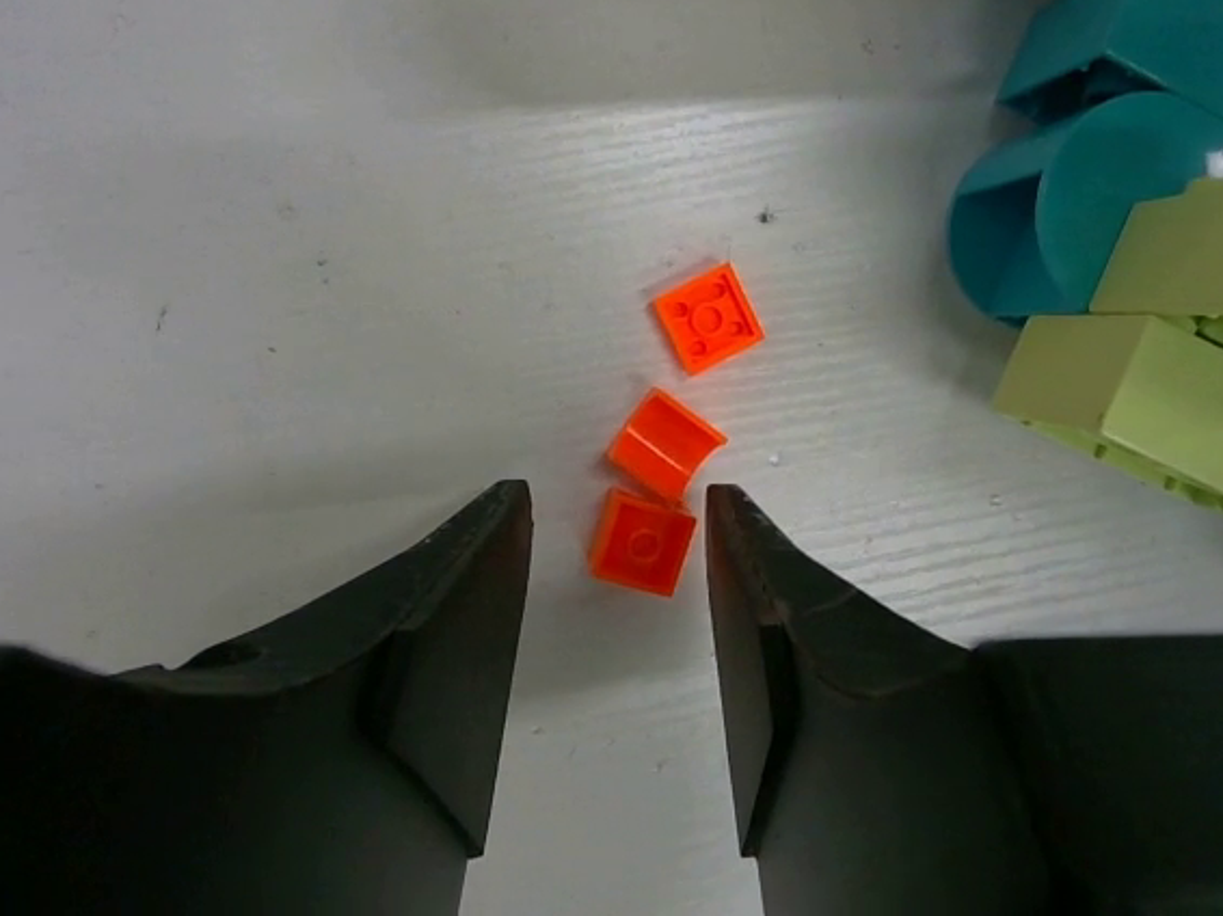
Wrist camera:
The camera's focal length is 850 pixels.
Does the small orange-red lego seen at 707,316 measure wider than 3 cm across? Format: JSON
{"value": false}

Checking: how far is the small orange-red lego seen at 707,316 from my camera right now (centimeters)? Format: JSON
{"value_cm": 15.7}

